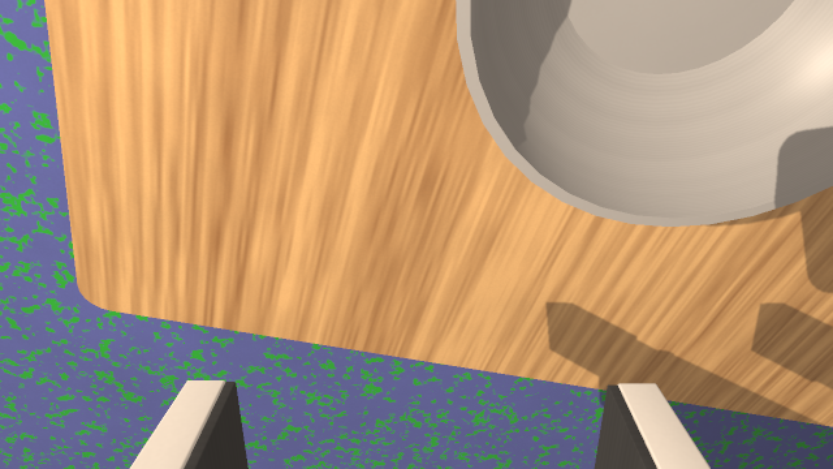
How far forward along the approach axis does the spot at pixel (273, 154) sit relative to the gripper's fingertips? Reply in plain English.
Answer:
Measured along the approach axis, the fingertips are short of the spot at pixel (273, 154) by 10.4 centimeters.
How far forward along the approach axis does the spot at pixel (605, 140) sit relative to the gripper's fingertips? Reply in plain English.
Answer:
Measured along the approach axis, the fingertips are short of the spot at pixel (605, 140) by 8.6 centimeters.
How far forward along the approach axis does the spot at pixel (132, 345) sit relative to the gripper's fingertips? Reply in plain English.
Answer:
Measured along the approach axis, the fingertips are short of the spot at pixel (132, 345) by 12.7 centimeters.
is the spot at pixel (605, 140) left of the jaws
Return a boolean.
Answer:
False
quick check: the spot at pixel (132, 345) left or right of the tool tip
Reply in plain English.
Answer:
The side of the gripper that the spot at pixel (132, 345) is on is the left.
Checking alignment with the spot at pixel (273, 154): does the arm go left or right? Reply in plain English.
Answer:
To bring the tool in line with the spot at pixel (273, 154), nudge it left.
